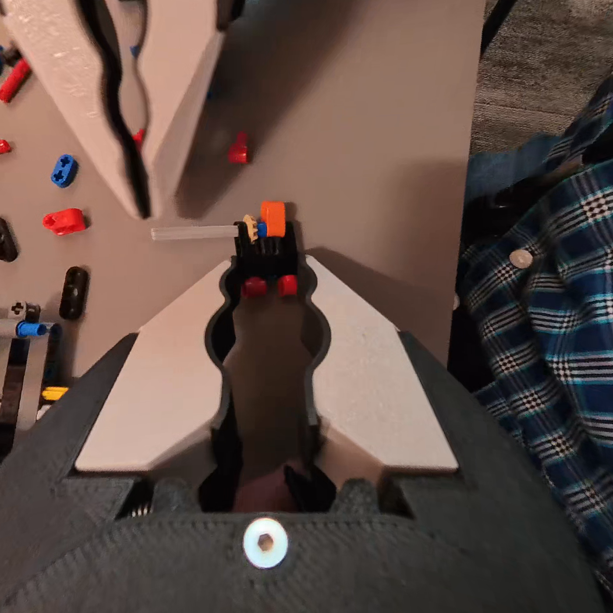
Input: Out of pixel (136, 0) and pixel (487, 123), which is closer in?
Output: pixel (136, 0)
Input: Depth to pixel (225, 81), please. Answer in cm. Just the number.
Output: 16.6
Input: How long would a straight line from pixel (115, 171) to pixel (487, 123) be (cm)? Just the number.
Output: 117.4
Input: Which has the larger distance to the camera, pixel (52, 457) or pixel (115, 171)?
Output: pixel (115, 171)
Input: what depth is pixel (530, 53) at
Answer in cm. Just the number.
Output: 107.7
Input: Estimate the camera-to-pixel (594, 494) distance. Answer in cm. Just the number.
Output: 15.3
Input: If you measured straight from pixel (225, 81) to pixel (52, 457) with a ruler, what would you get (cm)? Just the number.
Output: 17.4
